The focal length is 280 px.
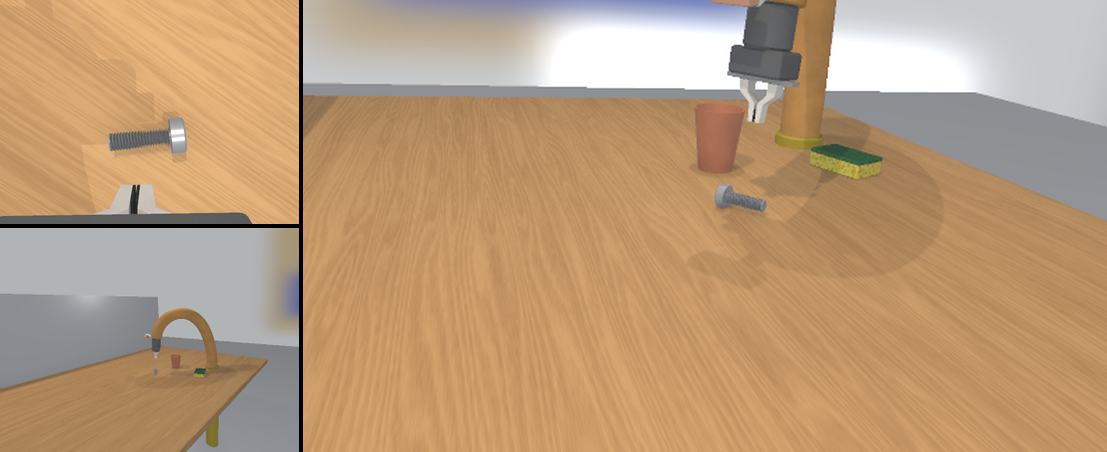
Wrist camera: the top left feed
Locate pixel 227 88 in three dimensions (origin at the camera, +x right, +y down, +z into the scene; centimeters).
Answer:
(7.0, -2.1, 24.8)

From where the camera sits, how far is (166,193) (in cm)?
25.8

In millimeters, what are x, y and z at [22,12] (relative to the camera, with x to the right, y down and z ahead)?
(-110, -86, 243)

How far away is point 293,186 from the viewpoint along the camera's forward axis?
10.08 inches

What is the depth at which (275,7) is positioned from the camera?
0.240 meters

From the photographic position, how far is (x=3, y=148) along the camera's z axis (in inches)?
10.03

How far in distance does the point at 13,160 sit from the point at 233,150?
0.202 metres

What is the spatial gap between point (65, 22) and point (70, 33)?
1.0 centimetres

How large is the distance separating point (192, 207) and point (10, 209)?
0.170m

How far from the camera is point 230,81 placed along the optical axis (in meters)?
0.247

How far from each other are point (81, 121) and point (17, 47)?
0.085 m

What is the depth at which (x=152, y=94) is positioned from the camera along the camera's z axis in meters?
0.249

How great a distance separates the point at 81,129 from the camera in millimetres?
252

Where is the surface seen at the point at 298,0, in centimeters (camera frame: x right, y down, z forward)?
(12.9, -9.6, 23.9)

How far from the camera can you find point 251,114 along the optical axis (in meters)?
0.250

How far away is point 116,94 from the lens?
0.249 meters

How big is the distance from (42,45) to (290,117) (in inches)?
9.11
